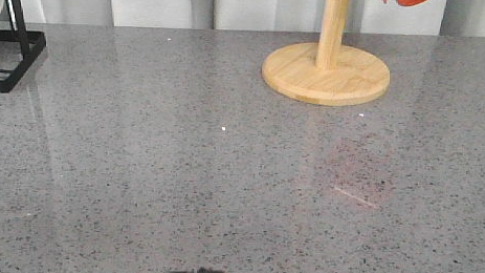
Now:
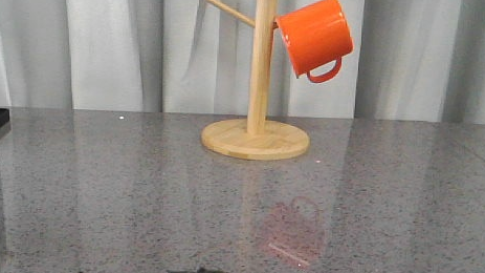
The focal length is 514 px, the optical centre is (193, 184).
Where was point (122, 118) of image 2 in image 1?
[169, 39]
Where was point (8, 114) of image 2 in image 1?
[44, 39]
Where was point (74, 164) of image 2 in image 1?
[123, 114]
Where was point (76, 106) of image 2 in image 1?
[117, 22]
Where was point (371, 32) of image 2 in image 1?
out of view
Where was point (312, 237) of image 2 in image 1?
[401, 231]
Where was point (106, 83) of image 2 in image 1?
out of view
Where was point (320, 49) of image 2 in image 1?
out of view
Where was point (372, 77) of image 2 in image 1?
out of view
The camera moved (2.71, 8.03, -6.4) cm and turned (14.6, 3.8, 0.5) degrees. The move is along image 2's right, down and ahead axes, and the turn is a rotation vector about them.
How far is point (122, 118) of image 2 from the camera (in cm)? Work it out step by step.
Same point in image 1: (169, 39)
Lens distortion: small
Corrected for the turn = (169, 39) rotated by (-14.6, -3.8, -0.5) degrees = (135, 174)
Shift in y = 174 − 118 = 56 px
Pixels from centre = 174 − 184 = -10 px
Depth = (focal length × move down − pixels from centre × move ahead) ÷ shift = (514 × 8.03 − (-10) × (-6.4)) ÷ 56 = (4127.42 − 64) ÷ 56 = 4063.42 ÷ 56 = 72.6 cm
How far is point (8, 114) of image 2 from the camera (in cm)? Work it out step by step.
Same point in image 1: (44, 39)
Lens distortion: small
Corrected for the turn = (44, 39) rotated by (-14.6, -3.8, -0.5) degrees = (12, 174)
Shift in y = 174 − 114 = 60 px
Pixels from centre = 174 − 184 = -10 px
Depth = (focal length × move down − pixels from centre × move ahead) ÷ shift = (514 × 8.03 − (-10) × (-6.4)) ÷ 60 = (4127.42 − 64) ÷ 60 = 4063.42 ÷ 60 = 67.7 cm
